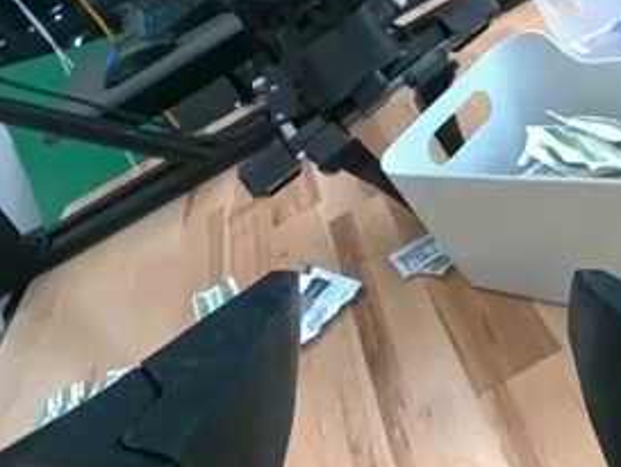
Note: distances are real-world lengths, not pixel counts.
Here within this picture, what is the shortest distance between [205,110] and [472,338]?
833mm

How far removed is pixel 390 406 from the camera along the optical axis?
35.3cm

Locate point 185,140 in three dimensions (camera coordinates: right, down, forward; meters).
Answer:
(-0.125, -0.096, 0.756)

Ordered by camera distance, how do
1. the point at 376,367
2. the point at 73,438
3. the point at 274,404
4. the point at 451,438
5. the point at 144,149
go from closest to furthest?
the point at 73,438
the point at 274,404
the point at 451,438
the point at 376,367
the point at 144,149

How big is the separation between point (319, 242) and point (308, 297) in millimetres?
67

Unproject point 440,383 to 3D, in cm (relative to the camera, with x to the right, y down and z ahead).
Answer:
(6.2, 7.0, 34.7)

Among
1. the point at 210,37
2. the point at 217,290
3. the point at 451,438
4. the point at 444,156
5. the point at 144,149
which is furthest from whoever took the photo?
the point at 210,37

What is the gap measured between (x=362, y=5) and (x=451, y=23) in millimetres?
64

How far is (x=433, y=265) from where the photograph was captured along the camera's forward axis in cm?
42.2

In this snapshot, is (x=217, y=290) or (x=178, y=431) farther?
(x=217, y=290)

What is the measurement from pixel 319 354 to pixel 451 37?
19.5cm

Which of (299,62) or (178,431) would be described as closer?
(178,431)

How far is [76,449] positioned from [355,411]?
1.024 feet

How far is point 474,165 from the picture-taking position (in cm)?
41.2

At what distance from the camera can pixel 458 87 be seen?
0.41 meters

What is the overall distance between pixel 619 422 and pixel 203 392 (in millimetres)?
51

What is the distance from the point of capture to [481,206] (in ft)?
1.05

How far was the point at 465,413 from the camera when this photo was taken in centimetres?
32.3

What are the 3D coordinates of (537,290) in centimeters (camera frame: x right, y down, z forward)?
(10.9, 2.7, 34.6)

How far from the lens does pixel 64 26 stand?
356.6 centimetres

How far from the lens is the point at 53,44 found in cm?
356.7

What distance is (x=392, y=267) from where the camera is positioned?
44.6 centimetres
